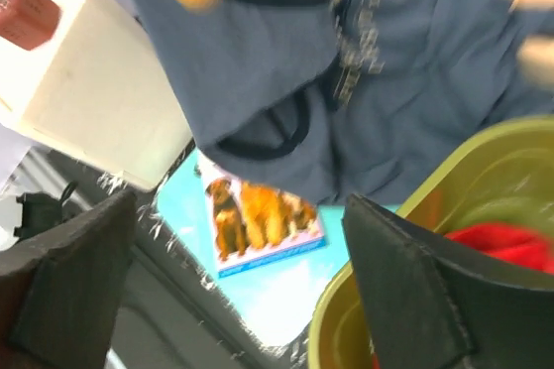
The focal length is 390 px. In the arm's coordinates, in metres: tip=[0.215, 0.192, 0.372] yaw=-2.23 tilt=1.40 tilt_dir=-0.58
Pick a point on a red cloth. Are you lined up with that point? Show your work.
Red cloth: pixel (506, 242)
Going straight down, the gripper lands at: (341, 280)
Gap right in the picture ≈ 0.133 m
Gap up in the picture ≈ 0.041 m
Picture right, in the arm's axes = (cos(yaw), sin(yaw)) = (cos(-2.23), sin(-2.23)) = (-0.612, -0.790)
Picture up, in the arm's axes = (-sin(yaw), cos(yaw)) = (0.790, -0.612)
Move = gap right × picture right + gap up × picture up = 0.133 × (-0.612, -0.790) + 0.041 × (0.790, -0.612) = (-0.049, -0.130) m
Target = tip + move = (0.215, 0.192) + (-0.049, -0.130) = (0.166, 0.062) m
Length of the move = √((-0.049)² + (-0.130)²) = 0.139 m
Lined up (within 0.02 m)? 0.139 ≥ 0.02, so no
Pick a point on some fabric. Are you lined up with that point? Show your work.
Fabric: pixel (400, 51)
Going straight down, the gripper lands at: (341, 280)
Gap right in the picture ≈ 0.086 m
Gap up in the picture ≈ 0.255 m
Picture right, in the arm's axes = (cos(yaw), sin(yaw)) = (cos(-2.23), sin(-2.23)) = (-0.612, -0.790)
Picture up, in the arm's axes = (-sin(yaw), cos(yaw)) = (0.790, -0.612)
Move = gap right × picture right + gap up × picture up = 0.086 × (-0.612, -0.790) + 0.255 × (0.790, -0.612) = (0.149, -0.224) m
Target = tip + move = (0.215, 0.192) + (0.149, -0.224) = (0.364, -0.032) m
Length of the move = √(0.149² + (-0.224)²) = 0.269 m
Lined up (within 0.02 m)? 0.269 ≥ 0.02, so no
